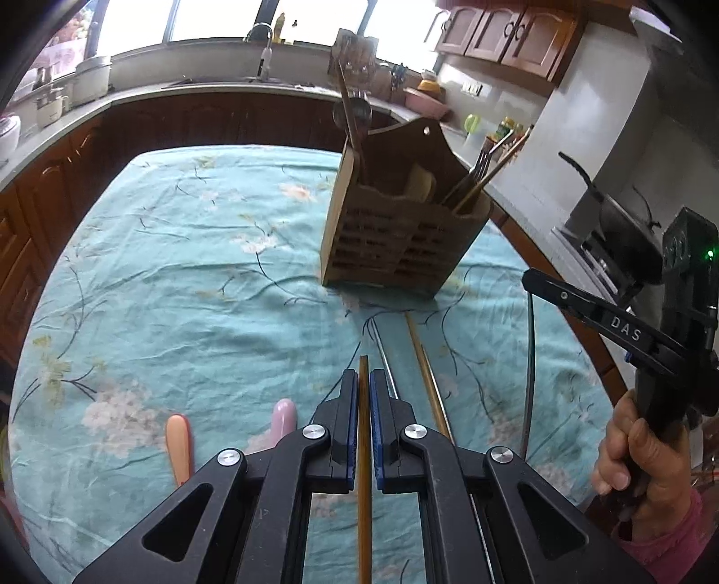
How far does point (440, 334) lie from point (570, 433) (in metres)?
0.205

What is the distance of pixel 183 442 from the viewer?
17.8 centimetres

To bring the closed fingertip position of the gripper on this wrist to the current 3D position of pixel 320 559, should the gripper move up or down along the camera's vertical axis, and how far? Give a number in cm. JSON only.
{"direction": "down", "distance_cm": 13.8}

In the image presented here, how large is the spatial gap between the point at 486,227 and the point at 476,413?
485 millimetres

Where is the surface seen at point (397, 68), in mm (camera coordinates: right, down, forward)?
(193, -1282, 1099)

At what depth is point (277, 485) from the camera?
0.185ft

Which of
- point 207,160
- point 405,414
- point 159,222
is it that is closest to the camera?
point 405,414

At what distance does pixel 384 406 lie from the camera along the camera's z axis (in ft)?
0.306

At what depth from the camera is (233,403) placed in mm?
220

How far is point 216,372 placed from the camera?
0.236 metres

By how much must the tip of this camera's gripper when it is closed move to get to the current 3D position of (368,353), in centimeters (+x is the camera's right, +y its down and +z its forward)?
(0.8, 0.6, 15.6)

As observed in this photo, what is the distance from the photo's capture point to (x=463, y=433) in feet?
0.786

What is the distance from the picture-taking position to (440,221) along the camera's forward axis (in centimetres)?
27.1

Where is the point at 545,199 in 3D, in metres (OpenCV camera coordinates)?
(0.703, -0.432, 0.875)

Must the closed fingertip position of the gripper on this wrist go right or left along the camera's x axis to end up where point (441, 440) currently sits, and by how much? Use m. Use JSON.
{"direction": "right", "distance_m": 0.023}

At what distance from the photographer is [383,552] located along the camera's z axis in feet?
0.508

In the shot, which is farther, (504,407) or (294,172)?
(294,172)

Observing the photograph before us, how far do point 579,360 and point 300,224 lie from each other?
1.531ft

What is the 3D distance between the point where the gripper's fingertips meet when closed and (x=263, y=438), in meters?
0.126

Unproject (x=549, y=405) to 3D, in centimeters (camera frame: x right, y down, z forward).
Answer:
(22.2, 11.0, 27.5)

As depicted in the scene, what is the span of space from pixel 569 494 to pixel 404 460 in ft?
0.904

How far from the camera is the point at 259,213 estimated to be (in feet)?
1.301

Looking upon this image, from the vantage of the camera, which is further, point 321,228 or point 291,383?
point 321,228

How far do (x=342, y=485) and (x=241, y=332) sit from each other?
237 mm

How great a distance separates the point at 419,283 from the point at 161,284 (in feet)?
1.005

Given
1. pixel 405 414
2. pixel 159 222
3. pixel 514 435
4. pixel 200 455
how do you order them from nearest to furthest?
pixel 405 414
pixel 200 455
pixel 514 435
pixel 159 222
